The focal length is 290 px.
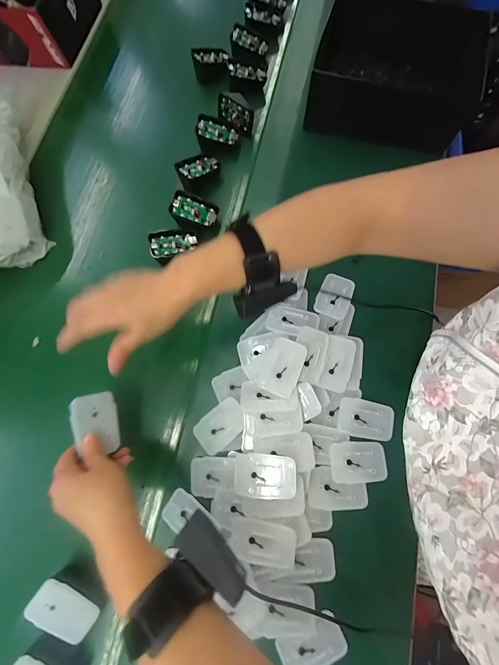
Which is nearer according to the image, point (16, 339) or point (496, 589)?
point (496, 589)

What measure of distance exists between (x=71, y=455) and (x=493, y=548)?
359mm

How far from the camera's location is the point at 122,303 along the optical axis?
0.287m

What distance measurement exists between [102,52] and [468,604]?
946 millimetres

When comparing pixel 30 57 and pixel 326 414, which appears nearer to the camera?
pixel 326 414

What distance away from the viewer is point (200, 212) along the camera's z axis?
438mm

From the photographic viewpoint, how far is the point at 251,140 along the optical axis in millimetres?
499

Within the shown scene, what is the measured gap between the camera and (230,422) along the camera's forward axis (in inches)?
14.26

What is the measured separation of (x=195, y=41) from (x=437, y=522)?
2.239 meters

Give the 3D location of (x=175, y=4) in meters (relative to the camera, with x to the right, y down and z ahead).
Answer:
(-0.356, -1.572, 1.383)

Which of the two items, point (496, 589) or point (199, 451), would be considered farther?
point (199, 451)

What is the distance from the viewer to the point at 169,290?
0.283m

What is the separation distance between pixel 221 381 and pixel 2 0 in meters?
0.702

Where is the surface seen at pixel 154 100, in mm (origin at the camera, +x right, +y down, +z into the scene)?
(-565, -1382, 1723)

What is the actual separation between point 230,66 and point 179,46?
1559 millimetres

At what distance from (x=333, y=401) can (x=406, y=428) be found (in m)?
0.105

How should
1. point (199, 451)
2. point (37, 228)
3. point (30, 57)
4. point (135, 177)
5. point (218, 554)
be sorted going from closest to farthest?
point (218, 554) → point (199, 451) → point (37, 228) → point (30, 57) → point (135, 177)

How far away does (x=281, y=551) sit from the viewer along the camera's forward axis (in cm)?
30.5

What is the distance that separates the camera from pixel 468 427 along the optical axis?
0.220m

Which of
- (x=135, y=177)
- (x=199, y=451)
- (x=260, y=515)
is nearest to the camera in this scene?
(x=260, y=515)

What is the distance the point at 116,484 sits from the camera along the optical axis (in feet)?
0.902

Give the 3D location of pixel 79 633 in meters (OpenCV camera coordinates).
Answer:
(-0.181, 0.320, 0.307)

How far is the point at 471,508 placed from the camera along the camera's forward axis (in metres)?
0.195
